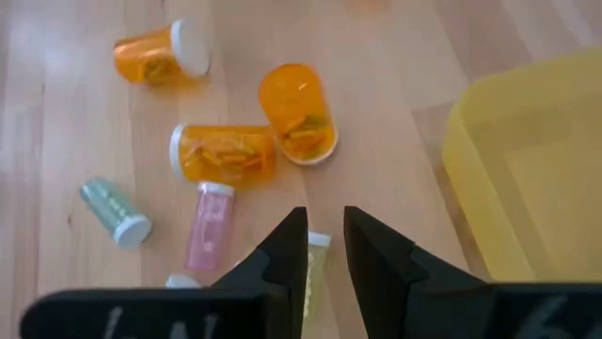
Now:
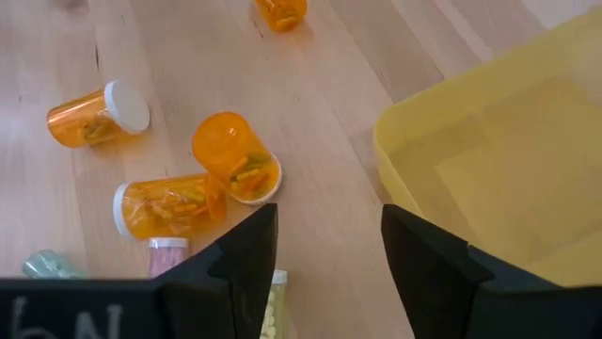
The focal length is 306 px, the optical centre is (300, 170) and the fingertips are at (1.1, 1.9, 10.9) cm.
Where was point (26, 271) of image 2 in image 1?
[83, 196]
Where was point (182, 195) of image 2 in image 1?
[237, 144]
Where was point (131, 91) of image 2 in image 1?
[195, 32]
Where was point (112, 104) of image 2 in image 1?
[177, 43]
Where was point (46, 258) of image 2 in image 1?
[100, 186]
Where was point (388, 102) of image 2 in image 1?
[462, 78]
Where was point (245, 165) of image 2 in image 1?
[302, 124]
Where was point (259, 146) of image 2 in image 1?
[322, 105]
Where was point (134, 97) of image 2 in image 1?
[197, 39]
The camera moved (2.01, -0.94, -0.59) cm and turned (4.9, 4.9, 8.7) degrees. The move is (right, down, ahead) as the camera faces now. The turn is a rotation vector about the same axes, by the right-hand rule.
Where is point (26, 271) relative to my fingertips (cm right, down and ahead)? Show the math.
In image 1: (83, 196)
Lens distortion: small
Corrected for the turn = (83, 196) rotated by (-4.9, -4.9, -8.7) degrees = (46, 263)
Parallax in x = 46 - 26 = 20 px
Pixels from centre = 46 - 300 = -254 px
Depth = (focal length × move right - pixels from centre × move ahead) / parallax = (306 × 2.01 - (-254) × (-0.59)) / 20 = (615.06 - 149.86) / 20 = 465.2 / 20 = 23.3 cm
Right of the camera ≈ -21.1 cm
Down from the camera ≈ 7.8 cm
From the fingertips = (right, down, depth) - fingertips = (-21.1, 7.8, 23.3) - (1.1, 1.9, 10.9) = (-22.2, 5.9, 12.4) cm
Between the fingers? no
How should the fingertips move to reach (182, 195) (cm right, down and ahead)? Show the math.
In image 1: (237, 144)
Lens distortion: small
Corrected for the turn = (237, 144) rotated by (-4.9, -4.9, -8.7) degrees = (208, 182)
Parallax in x = 208 - 182 = 26 px
Pixels from centre = 208 - 300 = -92 px
Depth = (focal length × move right - pixels from centre × move ahead) / parallax = (306 × 2.01 - (-92) × (-0.59)) / 26 = (615.06 - 54.28) / 26 = 560.78 / 26 = 21.6 cm
Right of the camera = (x - centre x) × depth / focal length = (182 - 300) × 21.6 / 306 = -8.3 cm
Down from the camera = (y - centre y) × depth / focal length = (195 - 170) × 21.6 / 306 = 1.8 cm
From the fingertips = (right, down, depth) - fingertips = (-8.3, 1.8, 21.6) - (1.1, 1.9, 10.9) = (-9.4, -0.1, 10.7) cm
Between the fingers? no
